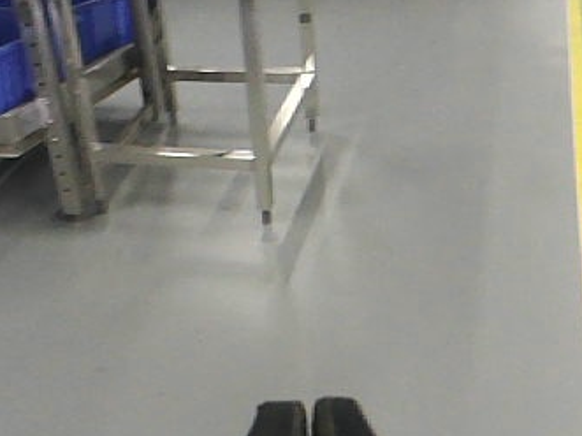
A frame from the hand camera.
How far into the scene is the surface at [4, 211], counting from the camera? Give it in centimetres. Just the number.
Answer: 238.2
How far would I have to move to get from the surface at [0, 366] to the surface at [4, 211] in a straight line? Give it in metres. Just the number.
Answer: 0.686
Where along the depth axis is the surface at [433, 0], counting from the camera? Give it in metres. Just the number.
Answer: 3.724
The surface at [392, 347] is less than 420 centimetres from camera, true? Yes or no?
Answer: Yes
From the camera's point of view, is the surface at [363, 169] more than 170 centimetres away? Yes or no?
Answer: Yes
